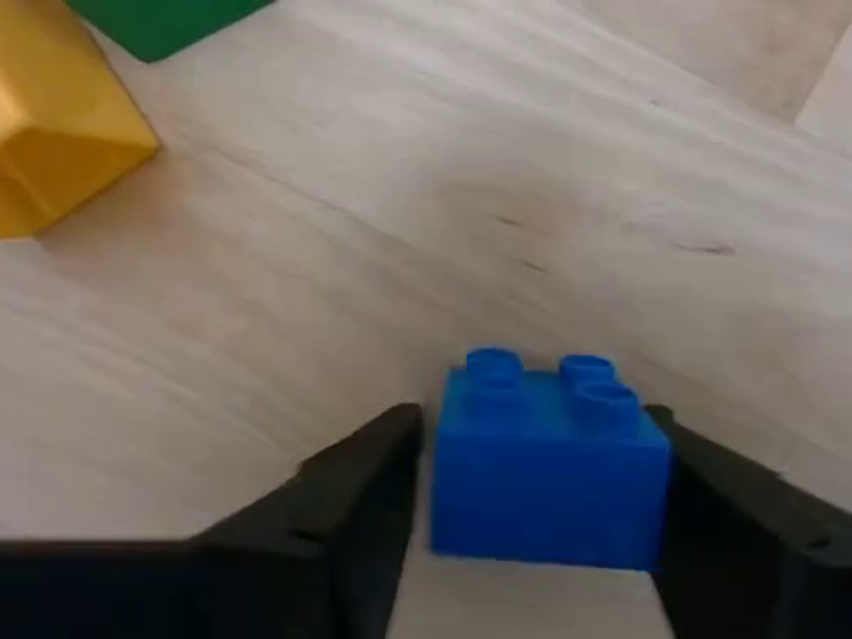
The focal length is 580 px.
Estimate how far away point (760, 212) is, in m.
0.10
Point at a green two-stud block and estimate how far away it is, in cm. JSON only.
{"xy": [153, 27], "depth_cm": 8.5}
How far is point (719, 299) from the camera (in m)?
0.10
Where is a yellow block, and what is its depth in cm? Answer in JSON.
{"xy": [23, 126], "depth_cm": 6.9}
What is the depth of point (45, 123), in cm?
7.1
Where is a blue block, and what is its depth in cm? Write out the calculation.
Position in the image: (551, 446)
Opposite edges: (437, 448), (667, 467)
Size in pixels = sqrt((667 - 437)^2 + (467 - 448)^2) = 231 px
Actual size: about 3.0 cm
Distance = focal length * actual size / size in pixels = 580 * 3.0 / 231 = 7.5 cm
